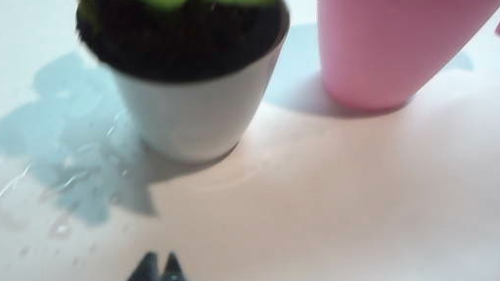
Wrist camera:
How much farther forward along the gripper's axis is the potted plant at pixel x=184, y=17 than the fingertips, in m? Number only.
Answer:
0.205
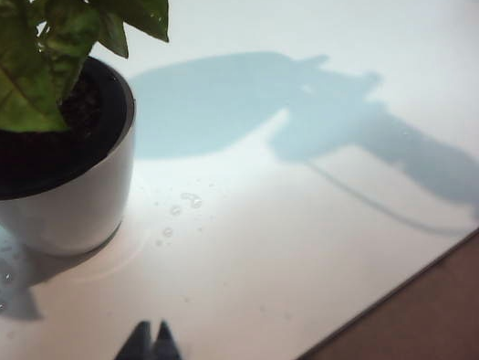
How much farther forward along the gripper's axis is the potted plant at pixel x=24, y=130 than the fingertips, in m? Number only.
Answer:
0.083
